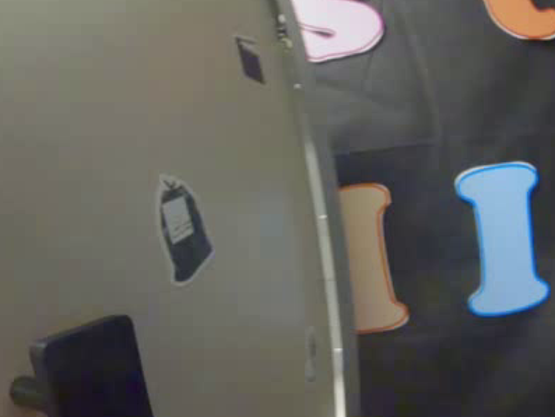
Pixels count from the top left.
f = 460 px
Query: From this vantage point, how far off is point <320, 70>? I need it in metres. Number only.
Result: 0.906
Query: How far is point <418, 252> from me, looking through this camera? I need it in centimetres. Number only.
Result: 86.8
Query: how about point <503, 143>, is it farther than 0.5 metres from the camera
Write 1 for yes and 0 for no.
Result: 1
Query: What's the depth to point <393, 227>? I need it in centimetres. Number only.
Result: 88.2
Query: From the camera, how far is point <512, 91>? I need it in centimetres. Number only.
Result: 77.7
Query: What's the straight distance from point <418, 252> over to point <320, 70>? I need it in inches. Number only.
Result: 18.0
